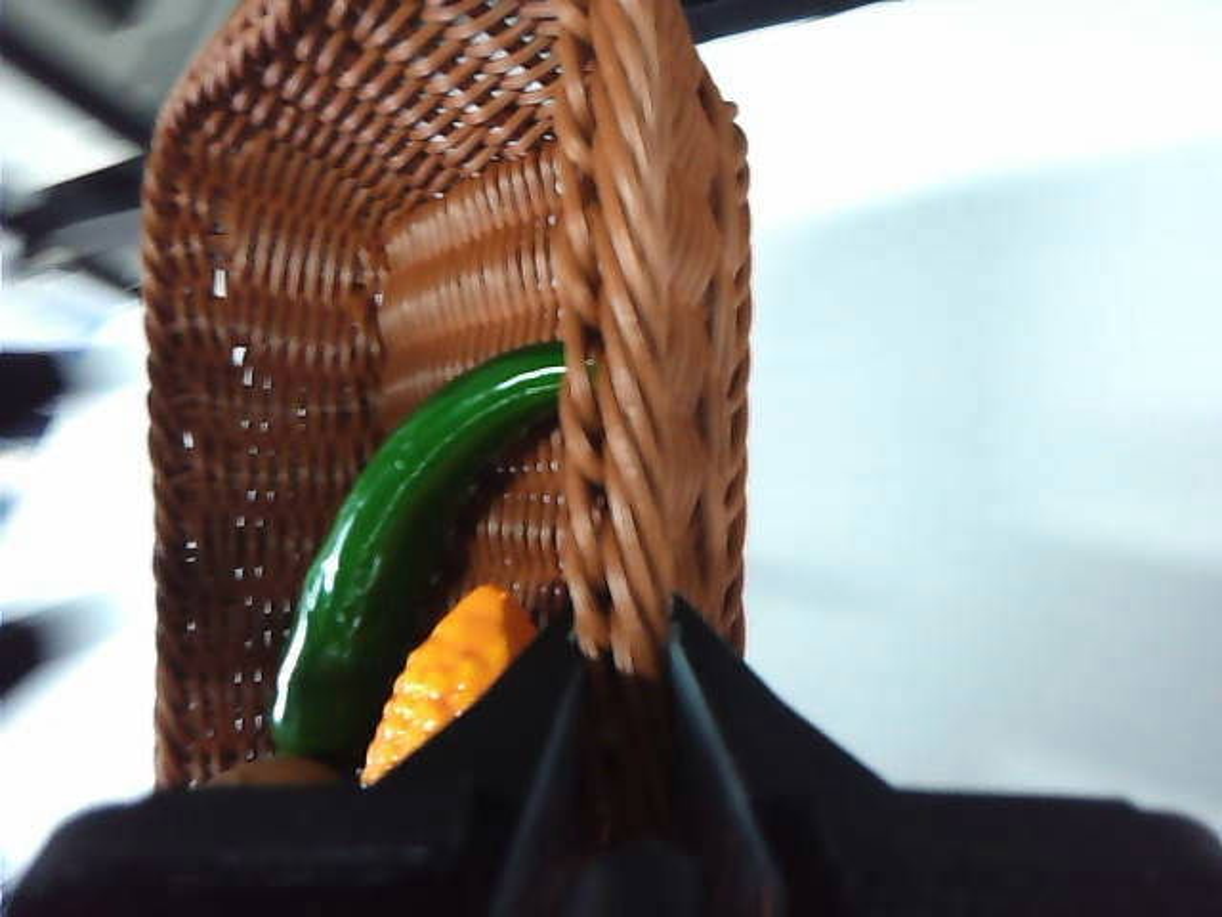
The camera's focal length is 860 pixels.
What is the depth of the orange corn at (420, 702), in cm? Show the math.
Actual span: about 4.7 cm
Edge pixels: (365, 763), (515, 600)
Span in pixels = sqrt((515 - 365)^2 + (763 - 600)^2) = 222 px
Depth = focal length * actual span / span in pixels = 860 * 4.7 / 222 = 18.2 cm
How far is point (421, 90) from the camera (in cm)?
21.4
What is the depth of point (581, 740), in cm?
11.1
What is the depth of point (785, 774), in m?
0.081
